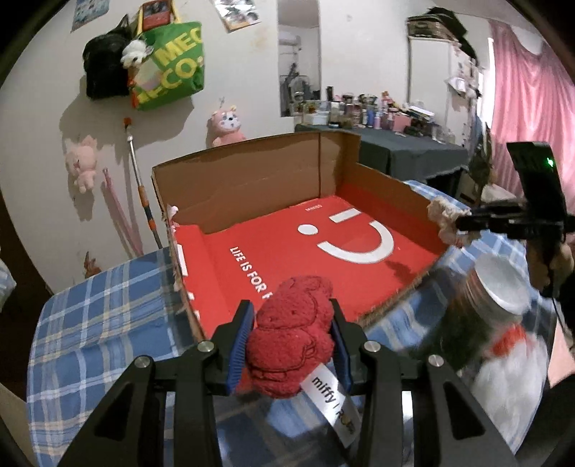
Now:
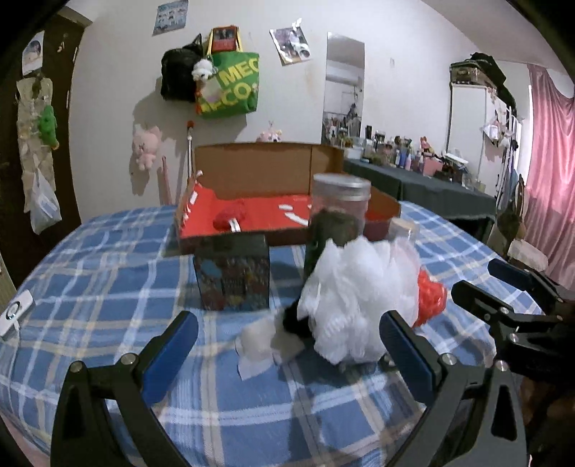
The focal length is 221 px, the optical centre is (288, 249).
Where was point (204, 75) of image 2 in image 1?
[136, 59]
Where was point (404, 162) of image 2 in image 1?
[373, 121]
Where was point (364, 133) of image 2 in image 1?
[324, 94]
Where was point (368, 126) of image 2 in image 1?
[329, 87]
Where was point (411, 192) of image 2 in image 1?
[399, 159]
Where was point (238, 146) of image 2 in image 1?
[218, 153]
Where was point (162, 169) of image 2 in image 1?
[106, 183]
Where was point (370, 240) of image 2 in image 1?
[433, 268]
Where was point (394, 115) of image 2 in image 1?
[354, 72]
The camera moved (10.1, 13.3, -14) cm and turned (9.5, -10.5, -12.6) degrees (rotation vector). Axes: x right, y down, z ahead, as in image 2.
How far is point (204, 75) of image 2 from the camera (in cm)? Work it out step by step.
Match in image 1: (136, 59)
Lens distortion: too large to triangulate
Depth by eye ~ 75.8 cm
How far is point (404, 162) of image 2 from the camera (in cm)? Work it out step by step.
Match in image 1: (373, 121)
Lens distortion: too large to triangulate
Depth by eye ~ 130.6 cm
